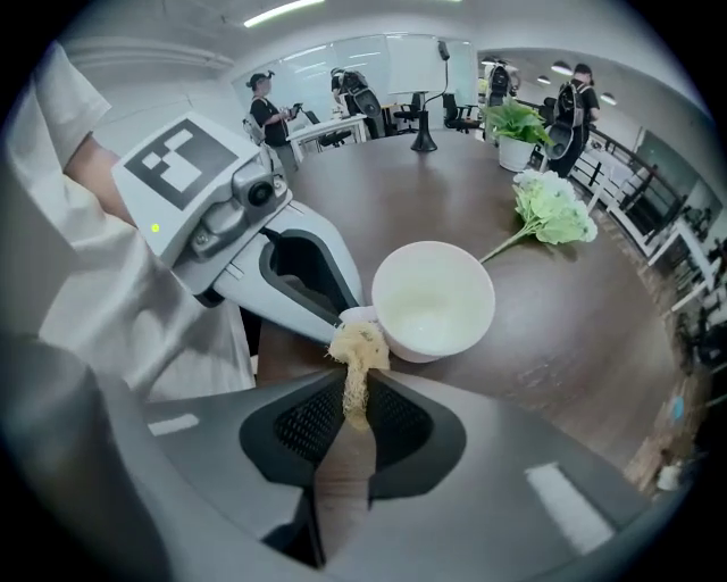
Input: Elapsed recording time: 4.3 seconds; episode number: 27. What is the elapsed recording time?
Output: The elapsed recording time is 4.3 seconds.
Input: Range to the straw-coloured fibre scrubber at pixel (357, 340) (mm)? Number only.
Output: 106
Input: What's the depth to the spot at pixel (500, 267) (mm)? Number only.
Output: 203
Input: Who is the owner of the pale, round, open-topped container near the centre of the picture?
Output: The photo does not show who owns the container.
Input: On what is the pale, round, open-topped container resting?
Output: A dark brown table
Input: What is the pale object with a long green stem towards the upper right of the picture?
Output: A bunch of pale flowers
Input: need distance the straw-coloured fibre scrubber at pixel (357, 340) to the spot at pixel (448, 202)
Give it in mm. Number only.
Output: 328
